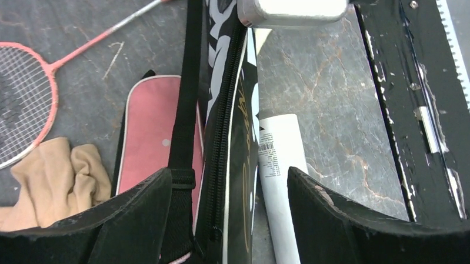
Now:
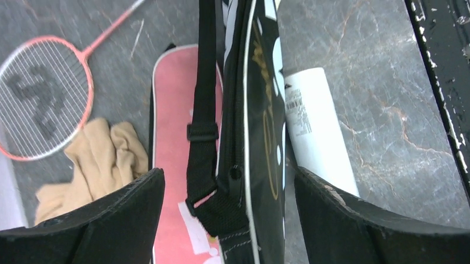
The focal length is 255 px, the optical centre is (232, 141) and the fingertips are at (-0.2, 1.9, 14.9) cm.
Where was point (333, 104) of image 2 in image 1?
[303, 148]
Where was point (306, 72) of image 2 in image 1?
[280, 117]
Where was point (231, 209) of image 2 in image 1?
out of view
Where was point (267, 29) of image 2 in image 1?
[248, 73]
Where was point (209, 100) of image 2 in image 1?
[188, 144]
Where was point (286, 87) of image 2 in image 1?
[260, 129]
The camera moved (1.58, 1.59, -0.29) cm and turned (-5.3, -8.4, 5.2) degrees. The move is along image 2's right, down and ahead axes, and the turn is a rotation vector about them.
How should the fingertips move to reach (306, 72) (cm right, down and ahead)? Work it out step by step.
Match in image 1: (280, 117)
Lens distortion: small
Corrected for the turn = (280, 117) rotated by (5.3, 8.4, -5.2) degrees = (317, 85)
Disparity in y = 85 - 72 = 13 px
Pixels from centre = 85 - 141 = -56 px
Depth = (focal length * move down - pixels from centre * move ahead) / disparity = (255 * 1.59 - (-56) * (-0.29)) / 13 = (405.45 - 16.24) / 13 = 389.21 / 13 = 29.9 cm
Right of the camera = (x - centre x) * depth / focal length = (306 - 232) * 29.9 / 255 = 8.7 cm
Down from the camera = (y - centre y) * depth / focal length = (72 - 141) * 29.9 / 255 = -8.1 cm
From the fingertips = (right, down, depth) - fingertips = (8.7, -8.1, 29.9) - (-0.2, 1.9, 14.9) = (8.9, -10.0, 15.0) cm
Between the fingers? no
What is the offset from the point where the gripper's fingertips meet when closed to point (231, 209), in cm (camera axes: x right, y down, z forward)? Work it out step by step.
Match in image 1: out of view, so can't triangulate
Estimated depth ≈ 14.3 cm
Right of the camera = (x - centre x) * depth / focal length = (231 - 232) * 14.3 / 255 = -0.1 cm
Down from the camera = (y - centre y) * depth / focal length = (209 - 141) * 14.3 / 255 = 3.8 cm
From the fingertips = (right, down, depth) - fingertips = (-0.1, 3.8, 14.3) - (-0.2, 1.9, 14.9) = (0.1, 1.9, -0.6) cm
Between the fingers? yes
